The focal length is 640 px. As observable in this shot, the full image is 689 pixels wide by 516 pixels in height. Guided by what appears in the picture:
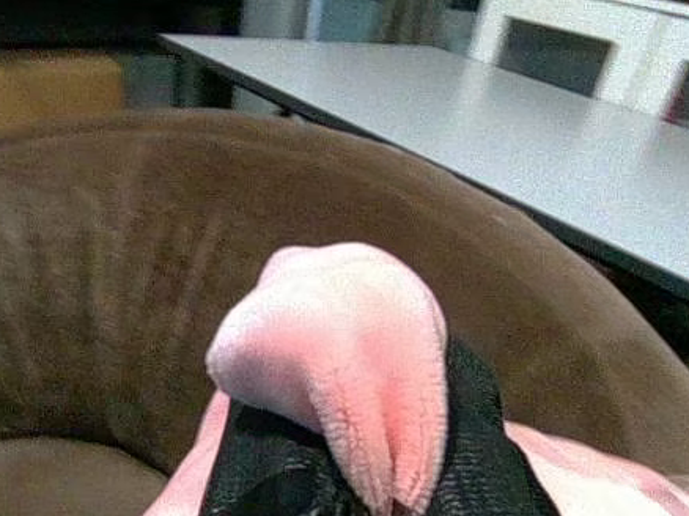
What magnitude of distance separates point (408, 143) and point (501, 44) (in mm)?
735

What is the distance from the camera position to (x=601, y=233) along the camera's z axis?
0.58 meters

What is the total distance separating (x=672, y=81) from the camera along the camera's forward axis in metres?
1.12

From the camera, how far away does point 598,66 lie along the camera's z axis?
1.21m

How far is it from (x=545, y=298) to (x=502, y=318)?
0.117 feet

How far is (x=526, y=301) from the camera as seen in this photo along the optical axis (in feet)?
1.63

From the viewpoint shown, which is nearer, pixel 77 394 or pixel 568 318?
pixel 568 318

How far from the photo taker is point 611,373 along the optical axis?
1.448 ft

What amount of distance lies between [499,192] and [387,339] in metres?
0.59

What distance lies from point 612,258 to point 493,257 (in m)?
0.11

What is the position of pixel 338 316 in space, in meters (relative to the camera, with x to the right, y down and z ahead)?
(-0.001, 0.006, 0.063)

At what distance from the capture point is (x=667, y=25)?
3.653ft

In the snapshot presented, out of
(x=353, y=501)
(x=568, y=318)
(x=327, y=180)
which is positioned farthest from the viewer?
(x=327, y=180)

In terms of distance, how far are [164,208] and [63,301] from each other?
0.14 m

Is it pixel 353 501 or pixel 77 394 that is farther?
pixel 77 394

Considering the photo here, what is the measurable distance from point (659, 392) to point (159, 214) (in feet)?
1.53

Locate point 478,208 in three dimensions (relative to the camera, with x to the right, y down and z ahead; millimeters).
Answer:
(118, -43, 579)

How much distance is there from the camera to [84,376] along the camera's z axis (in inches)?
26.14

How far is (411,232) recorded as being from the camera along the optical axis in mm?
564

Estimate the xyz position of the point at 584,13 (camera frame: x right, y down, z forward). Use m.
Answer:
(0.429, -0.438, 1.208)

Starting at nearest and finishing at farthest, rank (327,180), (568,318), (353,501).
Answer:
(353,501) → (568,318) → (327,180)

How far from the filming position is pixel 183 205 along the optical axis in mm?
640
